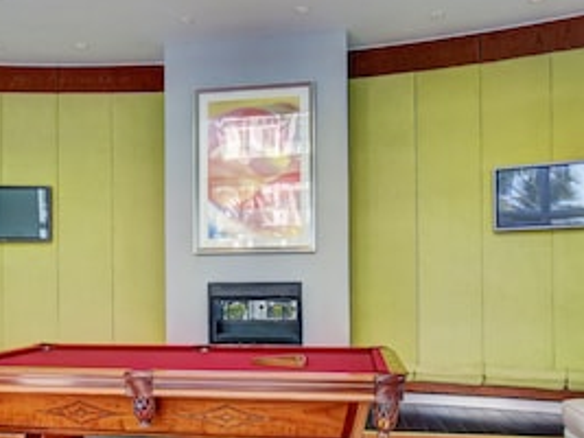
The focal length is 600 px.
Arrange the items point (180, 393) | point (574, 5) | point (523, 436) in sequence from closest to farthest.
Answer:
1. point (180, 393)
2. point (523, 436)
3. point (574, 5)

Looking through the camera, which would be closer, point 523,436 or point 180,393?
point 180,393

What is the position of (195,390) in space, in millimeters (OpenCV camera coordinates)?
(-463, 819, 2744)

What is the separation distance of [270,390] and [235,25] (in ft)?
13.6

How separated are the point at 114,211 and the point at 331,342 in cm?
283

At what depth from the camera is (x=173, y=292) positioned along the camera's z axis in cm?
605

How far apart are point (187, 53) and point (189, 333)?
2.87m

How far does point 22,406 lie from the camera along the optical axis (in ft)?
9.83

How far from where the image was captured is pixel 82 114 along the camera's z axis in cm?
676

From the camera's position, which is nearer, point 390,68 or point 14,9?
point 14,9

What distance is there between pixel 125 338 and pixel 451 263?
3.56 meters

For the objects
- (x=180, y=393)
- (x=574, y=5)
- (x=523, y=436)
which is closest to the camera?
(x=180, y=393)

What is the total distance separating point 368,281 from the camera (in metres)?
6.38

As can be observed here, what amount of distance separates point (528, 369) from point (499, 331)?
429 millimetres

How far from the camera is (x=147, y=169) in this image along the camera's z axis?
6.70 meters

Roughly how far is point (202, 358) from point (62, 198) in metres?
3.99

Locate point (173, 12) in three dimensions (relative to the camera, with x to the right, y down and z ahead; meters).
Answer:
(-1.09, -1.82, 5.55)

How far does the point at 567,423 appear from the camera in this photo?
3957 millimetres

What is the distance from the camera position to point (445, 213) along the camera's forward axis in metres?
6.27

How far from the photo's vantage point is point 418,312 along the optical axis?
622 centimetres

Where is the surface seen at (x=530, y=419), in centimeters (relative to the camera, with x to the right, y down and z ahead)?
(207, 178, 533)

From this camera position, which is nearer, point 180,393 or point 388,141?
point 180,393

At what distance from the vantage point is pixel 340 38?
6167 millimetres
